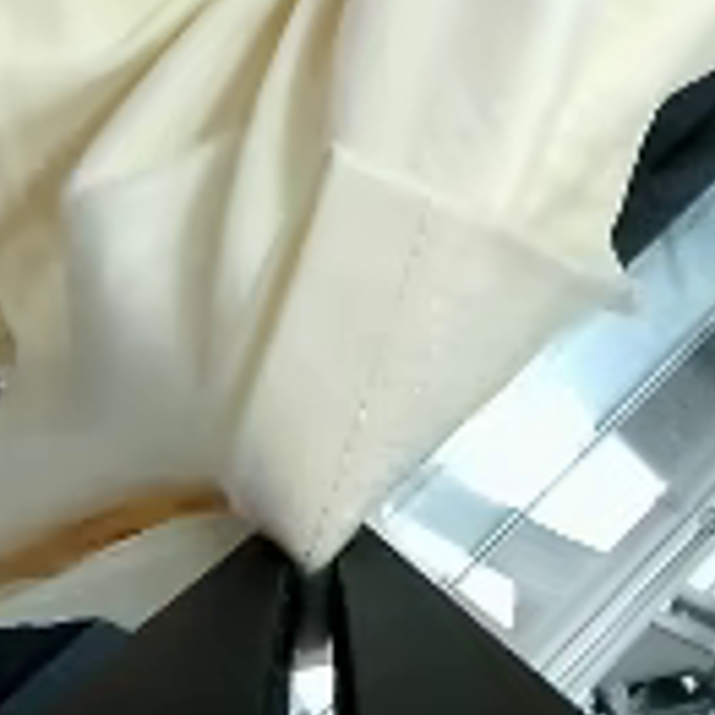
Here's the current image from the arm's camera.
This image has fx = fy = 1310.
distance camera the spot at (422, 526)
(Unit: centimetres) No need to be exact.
39 centimetres
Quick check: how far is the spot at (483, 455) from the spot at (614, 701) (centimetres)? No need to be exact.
9 centimetres
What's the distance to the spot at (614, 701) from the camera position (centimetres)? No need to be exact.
42 centimetres
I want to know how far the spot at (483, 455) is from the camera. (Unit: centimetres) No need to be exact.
40 centimetres
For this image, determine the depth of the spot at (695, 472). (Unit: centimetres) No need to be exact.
45 centimetres
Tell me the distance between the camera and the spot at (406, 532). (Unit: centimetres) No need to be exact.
39 centimetres
